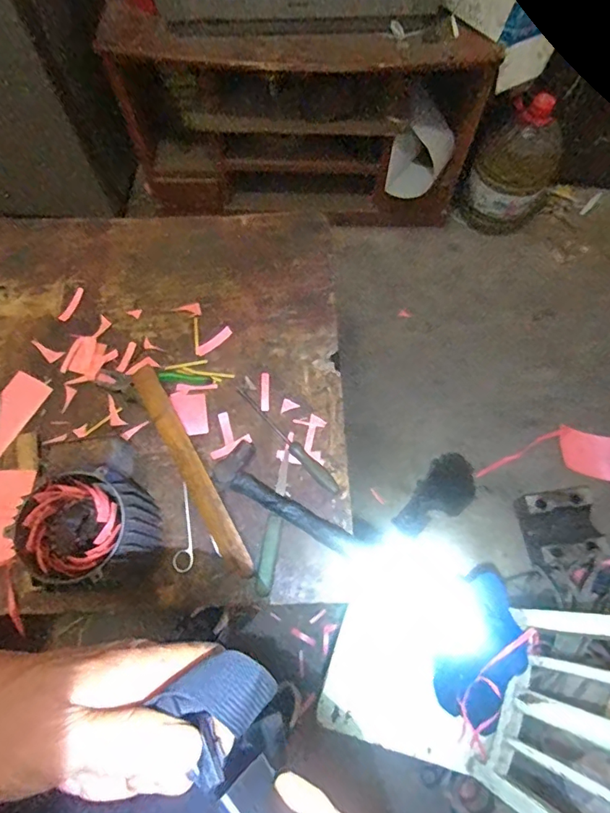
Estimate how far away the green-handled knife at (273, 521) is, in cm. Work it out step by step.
Edges: (287, 451), (261, 597)
True size across the view ≈ 23.4 cm
Size in the image = √((287 - 261)² + (597 - 451)²) = 148 px
Focal length ≈ 490 px
Depth = focal length × true size / size in the image = 490 × 23.4 / 148 = 77.5 cm
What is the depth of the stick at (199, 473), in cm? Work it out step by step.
Edges: (140, 368), (246, 577)
True size across the view ≈ 36.9 cm
Size in the image = √((246 - 140)² + (577 - 368)²) = 234 px
Depth = focal length × true size / size in the image = 490 × 36.9 / 234 = 77.3 cm
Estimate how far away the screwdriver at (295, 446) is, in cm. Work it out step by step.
Edges: (236, 390), (339, 494)
True size across the view ≈ 24.1 cm
Size in the image = √((339 - 236)² + (494 - 390)²) = 146 px
Depth = focal length × true size / size in the image = 490 × 24.1 / 146 = 80.9 cm
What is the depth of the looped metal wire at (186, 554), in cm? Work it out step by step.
Edges: (183, 483), (182, 574)
True size across the view ≈ 14.2 cm
Size in the image = √((183 - 182)² + (574 - 483)²) = 91 px
Depth = focal length × true size / size in the image = 490 × 14.2 / 91 = 76.5 cm
